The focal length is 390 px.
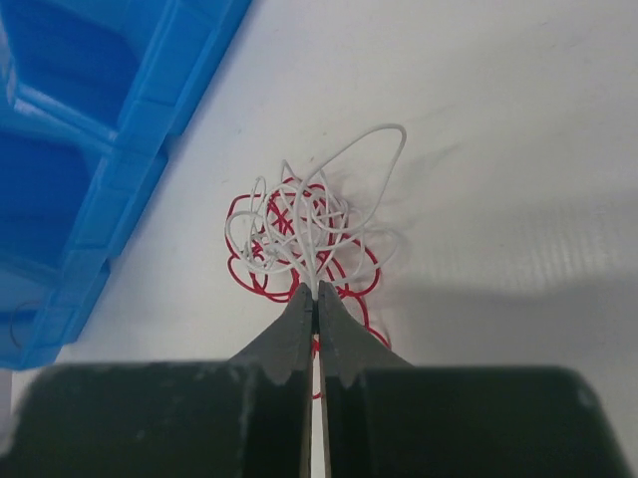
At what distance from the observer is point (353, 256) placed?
0.21 meters

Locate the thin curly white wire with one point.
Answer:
[329,189]

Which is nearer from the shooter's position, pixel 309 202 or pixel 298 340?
pixel 298 340

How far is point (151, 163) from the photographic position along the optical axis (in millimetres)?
314

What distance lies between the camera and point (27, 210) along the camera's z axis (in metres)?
0.37

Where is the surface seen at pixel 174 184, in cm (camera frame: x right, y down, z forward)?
(-12.6, -5.2, 33.5)

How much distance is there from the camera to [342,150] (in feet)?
0.71

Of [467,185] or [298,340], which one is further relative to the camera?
[467,185]

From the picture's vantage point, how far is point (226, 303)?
278mm

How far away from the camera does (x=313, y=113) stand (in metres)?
0.23

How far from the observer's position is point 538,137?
0.15 meters

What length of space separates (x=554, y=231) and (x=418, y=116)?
0.08 m

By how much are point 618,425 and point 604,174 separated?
0.09 meters

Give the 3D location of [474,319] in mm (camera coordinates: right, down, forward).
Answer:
(66, 32, 166)

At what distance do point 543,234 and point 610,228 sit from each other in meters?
0.02

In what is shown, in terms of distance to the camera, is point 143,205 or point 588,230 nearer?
point 588,230

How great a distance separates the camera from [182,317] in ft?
1.03

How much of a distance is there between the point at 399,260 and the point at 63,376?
0.17 meters
